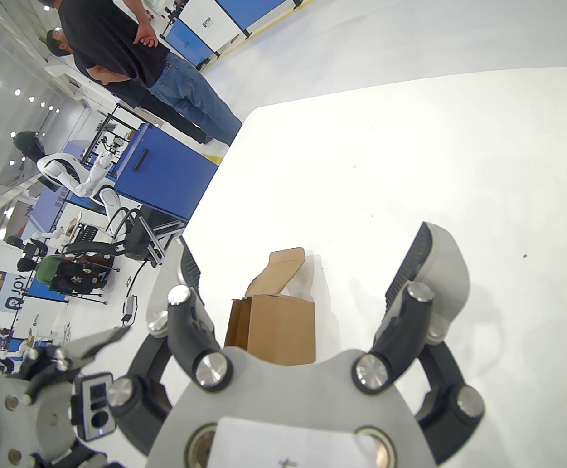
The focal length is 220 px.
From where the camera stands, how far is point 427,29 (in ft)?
4.13

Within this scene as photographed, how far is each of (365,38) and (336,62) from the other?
0.902 ft

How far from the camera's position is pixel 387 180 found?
12.97 inches

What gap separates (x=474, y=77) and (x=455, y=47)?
1.32 metres

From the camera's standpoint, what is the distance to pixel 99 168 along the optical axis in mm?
1879

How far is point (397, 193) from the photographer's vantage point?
31.2cm

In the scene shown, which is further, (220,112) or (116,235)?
(116,235)

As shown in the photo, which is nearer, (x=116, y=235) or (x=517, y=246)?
(x=517, y=246)

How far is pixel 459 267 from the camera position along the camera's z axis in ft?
0.24

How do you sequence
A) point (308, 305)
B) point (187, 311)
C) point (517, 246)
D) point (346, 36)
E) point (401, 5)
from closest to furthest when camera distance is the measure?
point (187, 311) < point (517, 246) < point (308, 305) < point (401, 5) < point (346, 36)

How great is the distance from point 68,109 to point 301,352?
6.89 meters

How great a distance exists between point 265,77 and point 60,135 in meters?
4.97

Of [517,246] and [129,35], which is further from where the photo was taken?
[129,35]

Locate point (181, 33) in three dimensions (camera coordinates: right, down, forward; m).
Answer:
(-2.006, -3.956, 3.983)

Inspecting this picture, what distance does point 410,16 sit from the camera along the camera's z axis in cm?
139.6

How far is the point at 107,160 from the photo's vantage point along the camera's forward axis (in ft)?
6.20

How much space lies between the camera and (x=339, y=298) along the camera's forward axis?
311mm

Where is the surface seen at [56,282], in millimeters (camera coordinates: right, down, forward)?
(-3330, 717, 3075)

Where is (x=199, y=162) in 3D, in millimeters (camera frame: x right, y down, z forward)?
(-535, -462, 1399)

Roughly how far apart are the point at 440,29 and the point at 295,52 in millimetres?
1575

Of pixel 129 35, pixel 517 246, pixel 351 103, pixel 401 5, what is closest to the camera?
pixel 517 246

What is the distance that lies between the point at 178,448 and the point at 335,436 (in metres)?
0.04

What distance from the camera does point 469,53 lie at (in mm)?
1022
